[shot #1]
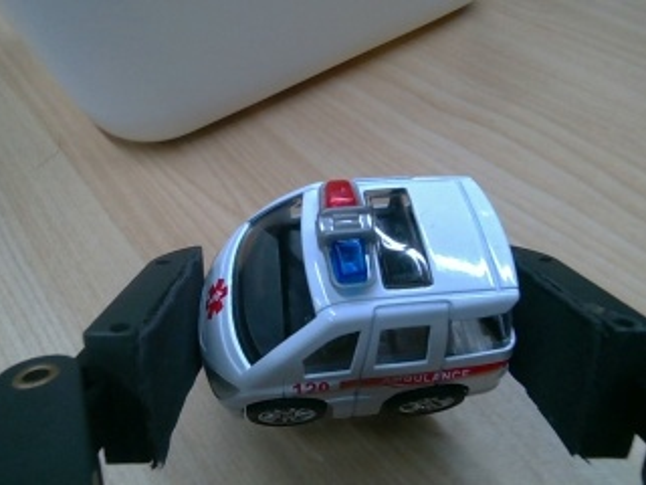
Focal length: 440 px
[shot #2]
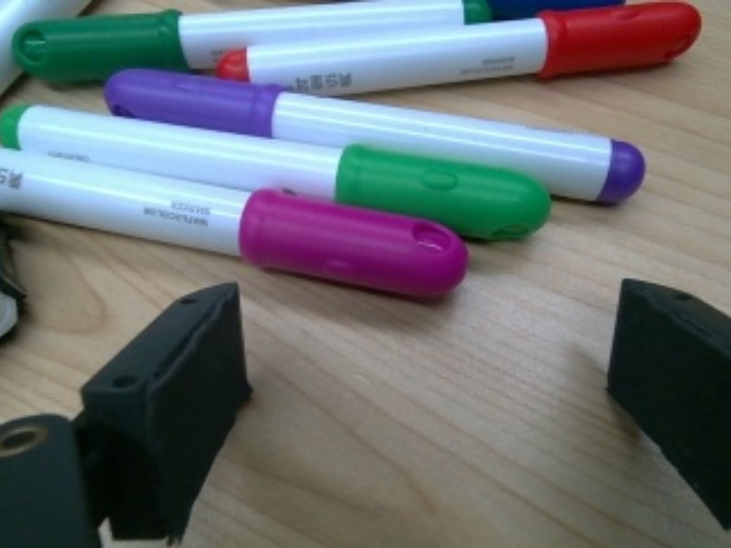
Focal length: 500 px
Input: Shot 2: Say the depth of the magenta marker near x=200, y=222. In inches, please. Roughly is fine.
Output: 4 inches or so.
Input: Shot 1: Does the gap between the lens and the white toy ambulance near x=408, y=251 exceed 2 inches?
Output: yes
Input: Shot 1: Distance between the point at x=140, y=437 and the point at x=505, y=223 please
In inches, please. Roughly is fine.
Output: Close to 6 inches.
